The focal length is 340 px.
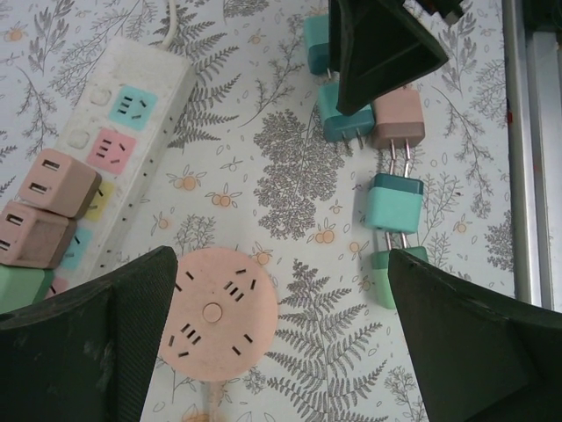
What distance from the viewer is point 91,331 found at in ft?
0.278

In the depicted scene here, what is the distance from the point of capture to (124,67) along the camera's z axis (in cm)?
30.0

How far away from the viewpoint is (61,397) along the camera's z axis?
0.244ft

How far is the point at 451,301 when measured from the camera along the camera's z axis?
9.2cm

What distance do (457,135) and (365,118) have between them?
95mm

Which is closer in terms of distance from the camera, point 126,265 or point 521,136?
point 126,265

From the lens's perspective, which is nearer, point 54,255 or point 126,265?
point 126,265

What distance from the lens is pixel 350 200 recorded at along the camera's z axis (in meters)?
0.307

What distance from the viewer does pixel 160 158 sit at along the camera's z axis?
1.029 ft

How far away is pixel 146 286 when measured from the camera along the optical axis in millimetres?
118

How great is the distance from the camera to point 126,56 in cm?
30.2

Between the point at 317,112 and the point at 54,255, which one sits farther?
the point at 317,112

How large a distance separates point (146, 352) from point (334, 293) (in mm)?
200

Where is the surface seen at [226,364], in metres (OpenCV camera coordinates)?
(-0.038, 0.115, 0.257)

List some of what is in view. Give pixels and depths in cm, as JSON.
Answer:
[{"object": "white power strip", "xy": [158, 97], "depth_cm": 29.4}, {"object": "green plug", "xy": [17, 287], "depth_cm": 23.5}, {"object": "round pink socket disc", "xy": [215, 312], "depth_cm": 26.3}]

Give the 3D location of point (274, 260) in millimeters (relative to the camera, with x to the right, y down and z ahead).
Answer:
(-3, 42, 299)

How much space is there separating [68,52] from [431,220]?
0.384m
